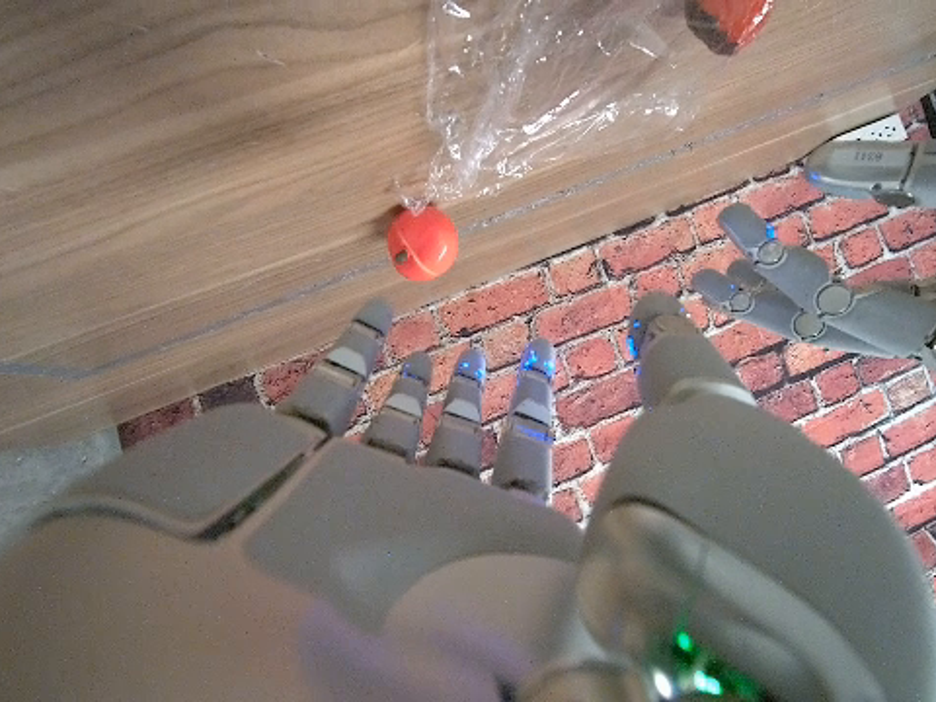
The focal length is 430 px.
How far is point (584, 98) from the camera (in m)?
0.302
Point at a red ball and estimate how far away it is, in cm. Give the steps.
Location: (422, 240)
Opposite edges: (389, 243), (457, 243)
Apparent size = 457 - 389 = 68 px
True size ≈ 5.5 cm
Depth = focal length · true size / apparent size = 430 · 5.5 / 68 = 34.8 cm
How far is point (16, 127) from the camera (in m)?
0.165
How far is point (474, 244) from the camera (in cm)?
52.0
